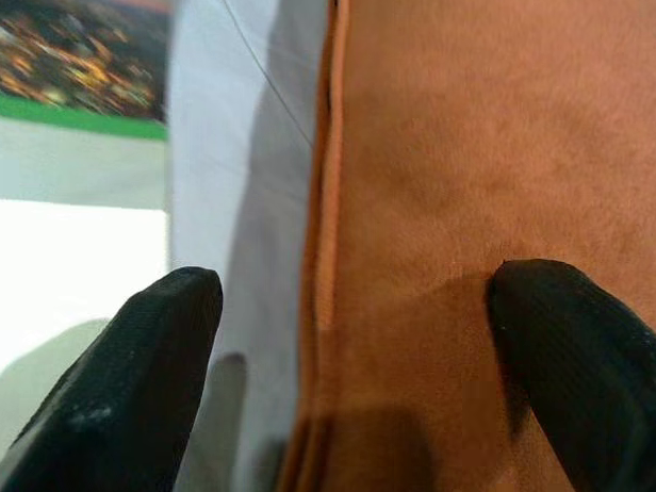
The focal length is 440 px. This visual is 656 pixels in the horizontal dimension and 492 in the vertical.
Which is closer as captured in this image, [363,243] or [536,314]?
[536,314]

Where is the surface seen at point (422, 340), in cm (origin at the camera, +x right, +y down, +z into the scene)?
(2.2, 2.2, 9.9)

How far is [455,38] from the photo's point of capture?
13.4cm

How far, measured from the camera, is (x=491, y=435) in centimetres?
9.2

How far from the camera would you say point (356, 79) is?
138 millimetres

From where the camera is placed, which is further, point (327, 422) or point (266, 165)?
point (266, 165)

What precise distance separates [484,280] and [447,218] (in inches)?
0.70

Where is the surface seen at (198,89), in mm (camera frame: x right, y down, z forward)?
(-49, -59, 163)

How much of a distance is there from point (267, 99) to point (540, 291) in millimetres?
132

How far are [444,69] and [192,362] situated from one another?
0.352 ft

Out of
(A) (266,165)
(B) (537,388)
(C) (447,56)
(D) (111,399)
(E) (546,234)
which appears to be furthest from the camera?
(A) (266,165)

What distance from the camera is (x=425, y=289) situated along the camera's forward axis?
104 millimetres

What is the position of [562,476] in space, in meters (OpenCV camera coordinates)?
(0.047, 0.046, 0.086)

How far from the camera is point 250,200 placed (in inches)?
5.99

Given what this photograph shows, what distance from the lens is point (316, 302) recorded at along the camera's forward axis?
10.8 cm

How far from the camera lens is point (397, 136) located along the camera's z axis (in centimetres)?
12.2

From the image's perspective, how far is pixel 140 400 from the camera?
0.06 metres

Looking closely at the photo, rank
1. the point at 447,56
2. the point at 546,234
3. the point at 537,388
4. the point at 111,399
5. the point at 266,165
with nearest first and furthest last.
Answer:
the point at 111,399
the point at 537,388
the point at 546,234
the point at 447,56
the point at 266,165

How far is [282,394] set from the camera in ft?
0.37

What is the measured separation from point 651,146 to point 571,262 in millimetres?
47

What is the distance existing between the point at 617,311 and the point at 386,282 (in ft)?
0.16

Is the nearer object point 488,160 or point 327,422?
point 327,422

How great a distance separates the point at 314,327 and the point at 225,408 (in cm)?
3.4
